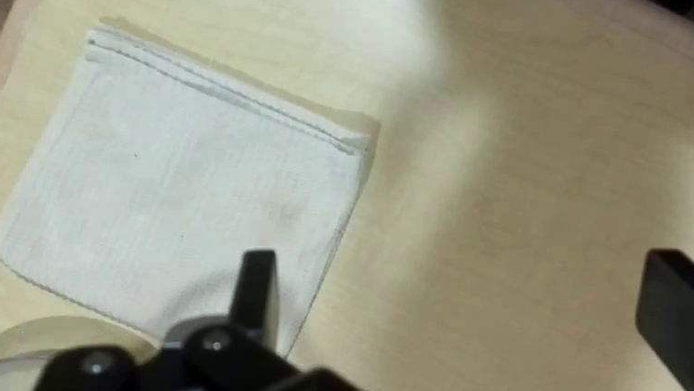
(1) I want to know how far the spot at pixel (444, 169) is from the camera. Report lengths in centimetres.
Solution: 46.4 centimetres
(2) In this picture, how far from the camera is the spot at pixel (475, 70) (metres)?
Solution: 0.461 metres
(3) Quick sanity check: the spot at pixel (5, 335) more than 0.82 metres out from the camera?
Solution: nope
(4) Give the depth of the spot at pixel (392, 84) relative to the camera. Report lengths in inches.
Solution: 18.3 inches
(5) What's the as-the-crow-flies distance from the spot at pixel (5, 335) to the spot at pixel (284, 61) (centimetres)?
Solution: 28.4 centimetres
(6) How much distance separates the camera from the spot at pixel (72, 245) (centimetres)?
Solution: 47.0 centimetres
